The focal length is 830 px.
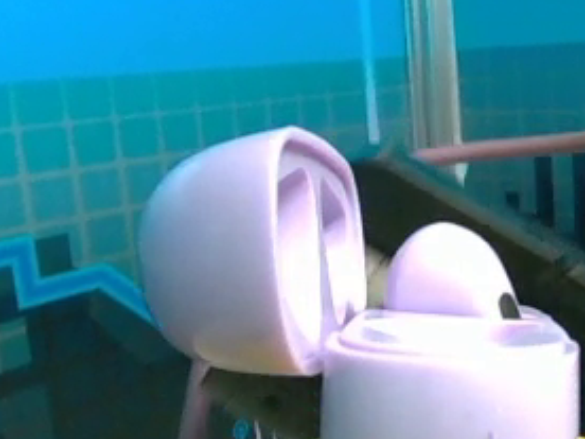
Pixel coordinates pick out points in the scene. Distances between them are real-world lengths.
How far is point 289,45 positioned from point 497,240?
623 millimetres

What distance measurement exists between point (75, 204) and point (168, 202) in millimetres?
581

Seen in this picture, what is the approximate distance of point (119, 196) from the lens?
0.66m

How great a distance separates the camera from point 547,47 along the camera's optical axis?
0.78 metres

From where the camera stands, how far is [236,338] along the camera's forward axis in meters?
0.07

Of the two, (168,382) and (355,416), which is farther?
(168,382)

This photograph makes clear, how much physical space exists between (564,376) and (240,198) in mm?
30

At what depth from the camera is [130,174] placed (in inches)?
26.24

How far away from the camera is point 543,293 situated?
0.16 metres

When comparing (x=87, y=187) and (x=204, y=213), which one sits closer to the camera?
(x=204, y=213)

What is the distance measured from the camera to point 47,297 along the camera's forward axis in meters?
0.63

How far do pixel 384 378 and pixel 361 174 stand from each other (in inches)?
4.27

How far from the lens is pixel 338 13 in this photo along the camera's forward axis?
2.614 ft

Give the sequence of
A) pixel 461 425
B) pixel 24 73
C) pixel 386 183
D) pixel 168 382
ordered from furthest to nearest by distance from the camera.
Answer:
pixel 168 382
pixel 24 73
pixel 386 183
pixel 461 425

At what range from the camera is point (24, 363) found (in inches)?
24.53

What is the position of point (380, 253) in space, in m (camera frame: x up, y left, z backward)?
(-0.007, -0.018, -0.169)

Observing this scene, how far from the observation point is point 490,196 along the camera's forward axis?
0.86 metres

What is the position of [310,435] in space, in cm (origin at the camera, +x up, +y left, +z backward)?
(-4.3, -0.4, -16.9)

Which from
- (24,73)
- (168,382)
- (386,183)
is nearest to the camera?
(386,183)

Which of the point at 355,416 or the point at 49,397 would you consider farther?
the point at 49,397

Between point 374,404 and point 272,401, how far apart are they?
4.35 inches

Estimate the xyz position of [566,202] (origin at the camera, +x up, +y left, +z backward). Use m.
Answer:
(0.016, -0.273, -0.793)

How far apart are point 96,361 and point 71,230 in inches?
4.02
